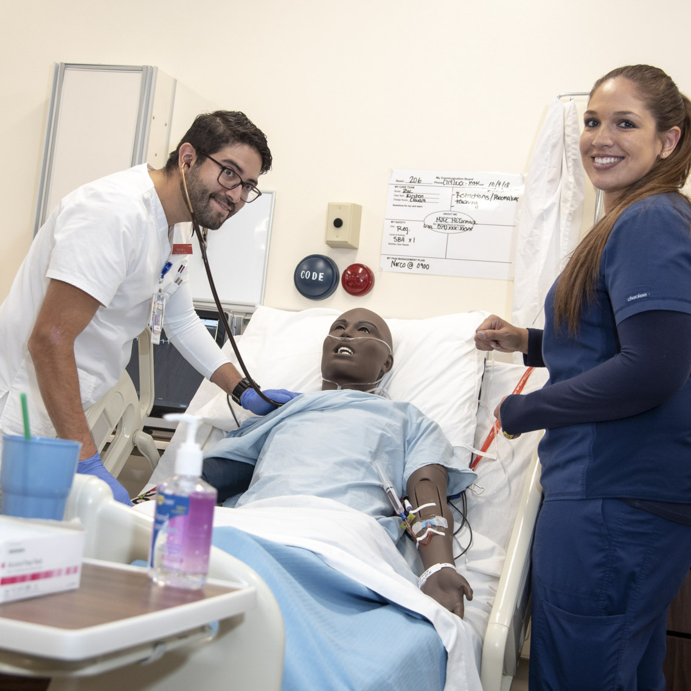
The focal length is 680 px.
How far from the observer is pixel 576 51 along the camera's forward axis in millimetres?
2434

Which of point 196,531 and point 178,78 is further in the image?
point 178,78

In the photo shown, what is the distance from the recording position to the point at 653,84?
132 centimetres

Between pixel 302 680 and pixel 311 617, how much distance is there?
12 cm

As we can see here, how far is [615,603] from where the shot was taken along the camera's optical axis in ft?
3.86

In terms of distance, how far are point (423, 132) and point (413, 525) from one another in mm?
1560

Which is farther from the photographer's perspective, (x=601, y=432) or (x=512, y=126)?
(x=512, y=126)

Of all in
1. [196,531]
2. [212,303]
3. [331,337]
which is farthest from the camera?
[212,303]

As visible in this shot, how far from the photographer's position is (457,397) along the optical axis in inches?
83.6

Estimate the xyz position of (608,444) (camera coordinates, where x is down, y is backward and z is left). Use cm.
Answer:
(18, -122, -48)

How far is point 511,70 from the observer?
2.49 metres

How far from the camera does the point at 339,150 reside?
8.71 ft

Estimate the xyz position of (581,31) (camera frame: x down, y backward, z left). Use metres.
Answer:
(-1.13, -2.43, -0.85)

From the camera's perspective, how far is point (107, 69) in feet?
8.61

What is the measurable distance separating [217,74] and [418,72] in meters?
0.84

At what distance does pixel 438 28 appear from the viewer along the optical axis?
8.45 ft

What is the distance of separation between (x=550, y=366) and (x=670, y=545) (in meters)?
0.39

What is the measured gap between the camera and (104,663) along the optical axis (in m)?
0.53

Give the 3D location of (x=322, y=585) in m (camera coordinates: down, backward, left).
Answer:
(0.41, -1.16, 0.04)

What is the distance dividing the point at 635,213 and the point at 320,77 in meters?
1.81

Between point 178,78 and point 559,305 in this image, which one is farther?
point 178,78

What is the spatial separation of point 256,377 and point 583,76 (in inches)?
62.1

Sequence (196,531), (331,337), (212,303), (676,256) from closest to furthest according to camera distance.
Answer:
1. (196,531)
2. (676,256)
3. (331,337)
4. (212,303)
